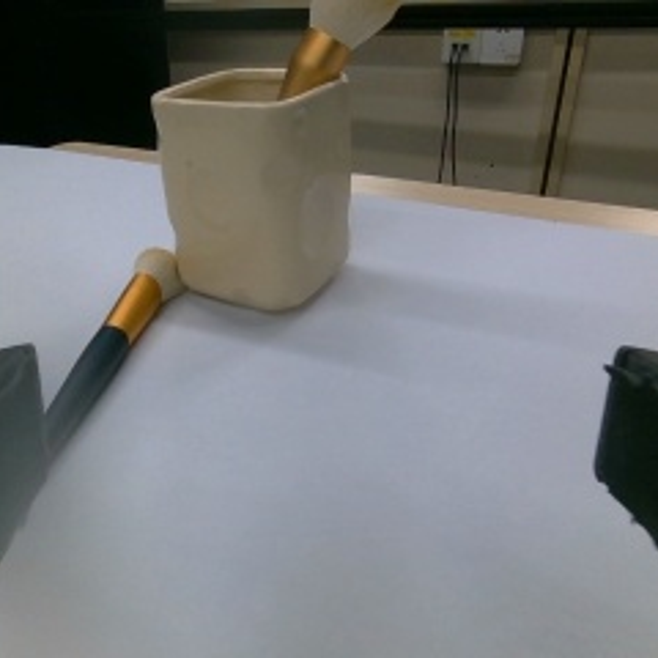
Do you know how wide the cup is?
The estimated width of the cup is 9.6 centimetres.

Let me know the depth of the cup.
The cup is at a depth of 26.4 centimetres.

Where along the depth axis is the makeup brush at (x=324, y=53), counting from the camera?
The z-distance from the camera to the makeup brush at (x=324, y=53) is 28.3 centimetres.

